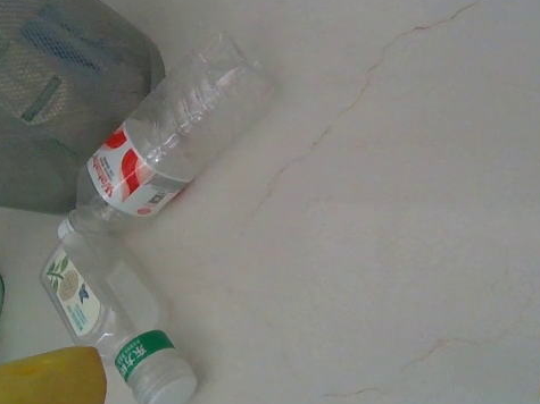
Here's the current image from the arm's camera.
Looking at the image, the red-labelled bottle seen at x=143, y=154 is positioned relative to the green-capped bottle seen at x=126, y=336 in this vertical direction: up.
The gripper is, relative to the green-capped bottle seen at x=126, y=336 in this image, on the right.
To avoid the red-labelled bottle seen at x=143, y=154, the gripper should sidestep right.
